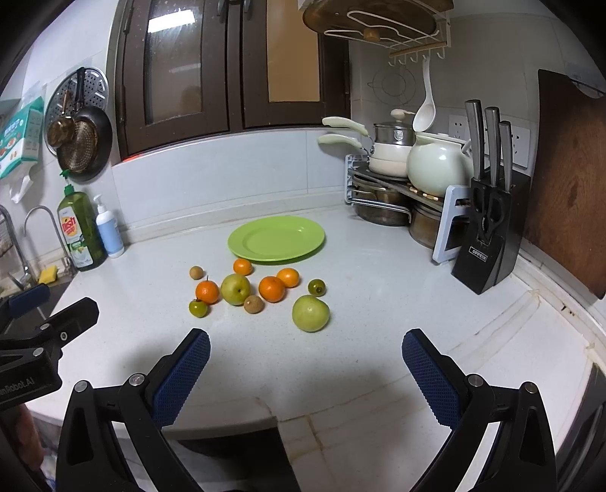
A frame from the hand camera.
Q: What's the depth of the oranges at (x=272, y=289) in this frame? I need it in mm.
A: 345 millimeters
Q: What depth would a depth sensor at the camera report for the kettle at (x=438, y=161)? I need it in mm.
A: 366 millimeters
Q: How far is the pots at (x=383, y=206) away from the oranges at (x=272, y=289)? I need it in mm.
A: 354 millimeters
Q: Is it the matt speckled stone-like counter at (x=379, y=322) or the pots at (x=383, y=206) that's closer to the camera?
A: The matt speckled stone-like counter
Q: Report the depth value at the glossy green plate at (x=277, y=238). I need it in mm.
A: 540 millimeters
